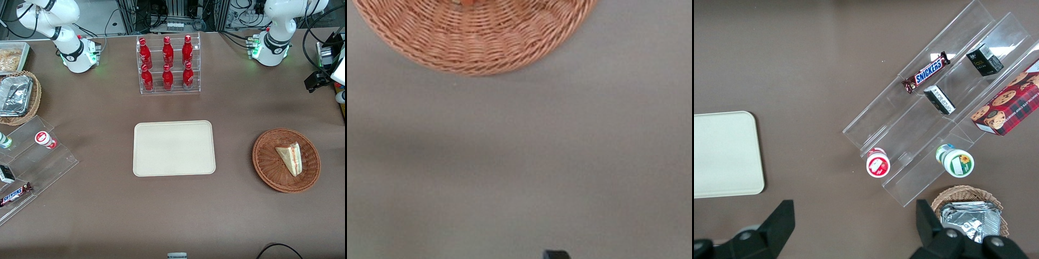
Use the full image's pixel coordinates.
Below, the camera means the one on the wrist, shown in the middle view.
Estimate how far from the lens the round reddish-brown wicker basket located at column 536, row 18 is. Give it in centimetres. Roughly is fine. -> 56 centimetres
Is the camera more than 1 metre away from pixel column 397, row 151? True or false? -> false
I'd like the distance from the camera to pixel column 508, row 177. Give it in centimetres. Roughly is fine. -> 65 centimetres
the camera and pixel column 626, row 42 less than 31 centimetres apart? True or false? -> false
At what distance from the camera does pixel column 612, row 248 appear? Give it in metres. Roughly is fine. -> 0.68 metres
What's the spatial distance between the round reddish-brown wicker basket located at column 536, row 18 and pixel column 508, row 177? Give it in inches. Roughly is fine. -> 8 inches
